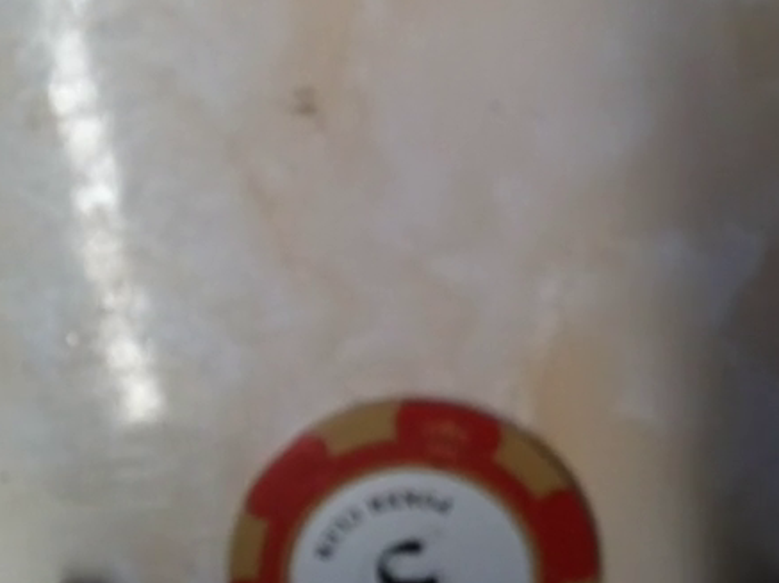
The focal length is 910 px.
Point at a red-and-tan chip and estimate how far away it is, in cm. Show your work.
Position in the image: (414, 521)
Edge pixels: (248, 494), (583, 494)
Size in pixels = 583 - 248 = 335 px
Real size ≈ 3.6 cm
Distance from the camera = focal length × real size / size in pixels = 910 × 3.6 / 335 = 9.8 cm
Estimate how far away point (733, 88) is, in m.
0.095
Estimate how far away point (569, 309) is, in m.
0.095
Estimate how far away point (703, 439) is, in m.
0.095
